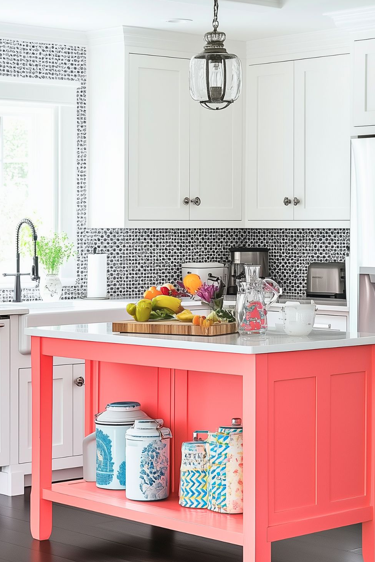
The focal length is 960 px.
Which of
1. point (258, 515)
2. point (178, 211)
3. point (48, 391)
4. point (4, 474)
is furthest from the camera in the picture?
point (178, 211)

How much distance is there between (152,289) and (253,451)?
1070 mm

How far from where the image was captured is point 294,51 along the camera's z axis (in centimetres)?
583

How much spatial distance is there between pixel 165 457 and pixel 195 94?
1494 millimetres

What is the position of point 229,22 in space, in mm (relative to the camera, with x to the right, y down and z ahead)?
(242, -1482, 5481)

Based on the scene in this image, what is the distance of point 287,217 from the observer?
19.5 feet

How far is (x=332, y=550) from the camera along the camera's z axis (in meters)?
3.94

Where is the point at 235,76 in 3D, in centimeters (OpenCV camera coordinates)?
(20, -84, 395)

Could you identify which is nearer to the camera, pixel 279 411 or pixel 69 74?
pixel 279 411

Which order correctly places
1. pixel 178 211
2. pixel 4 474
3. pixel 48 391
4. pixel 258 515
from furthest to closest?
pixel 178 211 > pixel 4 474 > pixel 48 391 > pixel 258 515

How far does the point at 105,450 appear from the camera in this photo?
4.03m

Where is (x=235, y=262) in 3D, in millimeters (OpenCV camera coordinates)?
(320, -121, 6374)

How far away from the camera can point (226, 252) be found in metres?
6.59

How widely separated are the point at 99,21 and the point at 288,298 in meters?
2.03

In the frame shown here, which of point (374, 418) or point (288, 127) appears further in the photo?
point (288, 127)

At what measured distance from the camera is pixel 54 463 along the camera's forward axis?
201 inches

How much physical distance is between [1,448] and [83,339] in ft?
4.28

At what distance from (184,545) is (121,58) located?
291 centimetres

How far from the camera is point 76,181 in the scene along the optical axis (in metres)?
5.92

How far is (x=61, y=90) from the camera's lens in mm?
5823

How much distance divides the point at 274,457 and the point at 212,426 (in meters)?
0.61

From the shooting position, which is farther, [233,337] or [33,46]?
[33,46]

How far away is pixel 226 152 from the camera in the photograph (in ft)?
19.9
